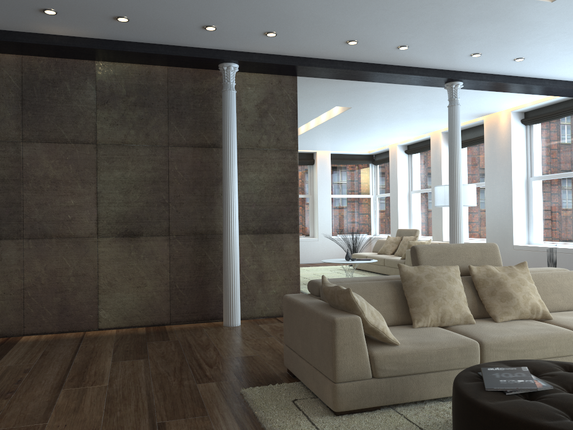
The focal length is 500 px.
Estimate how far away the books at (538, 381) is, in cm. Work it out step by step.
Edge pixels: (478, 373), (553, 388)
Physical size: about 36.4 cm
Size in the image = sqrt((553 - 478)^2 + (388 - 373)^2) = 76 px
Depth = focal length * physical size / size in the image = 500 * 36.4 / 76 = 239.5 cm
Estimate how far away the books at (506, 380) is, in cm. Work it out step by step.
Edge pixels: (483, 378), (533, 379)
Physical size: about 24.0 cm
Size in the image = sqrt((533 - 483)^2 + (379 - 378)^2) = 50 px
Depth = focal length * physical size / size in the image = 500 * 24.0 / 50 = 240.0 cm
